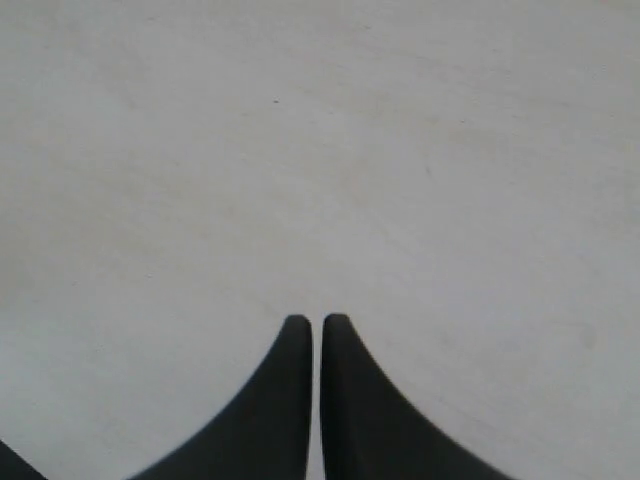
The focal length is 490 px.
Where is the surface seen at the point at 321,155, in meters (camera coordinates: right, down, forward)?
(0.002, -0.037, 0.285)

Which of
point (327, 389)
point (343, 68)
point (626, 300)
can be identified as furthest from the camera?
point (343, 68)

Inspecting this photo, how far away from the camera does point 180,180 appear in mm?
314

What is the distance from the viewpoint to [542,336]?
255 mm

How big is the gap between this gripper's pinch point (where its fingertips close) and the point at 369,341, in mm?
170

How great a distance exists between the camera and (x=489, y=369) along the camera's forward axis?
26.4 cm

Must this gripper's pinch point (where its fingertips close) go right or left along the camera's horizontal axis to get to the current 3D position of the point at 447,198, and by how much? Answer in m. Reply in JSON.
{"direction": "right", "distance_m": 0.070}

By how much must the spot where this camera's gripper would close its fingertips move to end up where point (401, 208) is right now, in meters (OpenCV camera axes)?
(0.046, -0.038, 0.153)

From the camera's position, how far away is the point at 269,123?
0.962 ft

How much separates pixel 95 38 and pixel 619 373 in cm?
36.3

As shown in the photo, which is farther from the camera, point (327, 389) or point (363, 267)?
point (363, 267)

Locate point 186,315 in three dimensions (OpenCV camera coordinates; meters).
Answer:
(-0.086, 0.062, 0.320)

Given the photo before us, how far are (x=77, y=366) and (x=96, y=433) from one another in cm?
4.9

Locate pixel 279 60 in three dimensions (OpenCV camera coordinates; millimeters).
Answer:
(-23, -93, 289)

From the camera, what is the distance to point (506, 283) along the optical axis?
0.259m

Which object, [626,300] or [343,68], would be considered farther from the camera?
[343,68]

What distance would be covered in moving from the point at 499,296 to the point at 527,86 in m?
0.108

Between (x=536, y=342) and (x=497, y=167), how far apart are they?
9.2 centimetres

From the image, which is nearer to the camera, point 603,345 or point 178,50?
point 603,345

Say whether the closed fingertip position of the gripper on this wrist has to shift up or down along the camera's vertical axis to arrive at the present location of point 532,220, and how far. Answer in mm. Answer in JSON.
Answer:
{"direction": "up", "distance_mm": 31}

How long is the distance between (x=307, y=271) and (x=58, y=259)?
186mm

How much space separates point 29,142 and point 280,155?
0.191m

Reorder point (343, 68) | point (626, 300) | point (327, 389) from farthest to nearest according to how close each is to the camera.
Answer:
point (343, 68)
point (626, 300)
point (327, 389)

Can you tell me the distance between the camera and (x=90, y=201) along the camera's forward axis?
1.108 feet

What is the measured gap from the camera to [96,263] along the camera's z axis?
13.39 inches

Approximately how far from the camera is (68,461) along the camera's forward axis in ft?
1.180

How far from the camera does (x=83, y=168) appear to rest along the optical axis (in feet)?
1.107
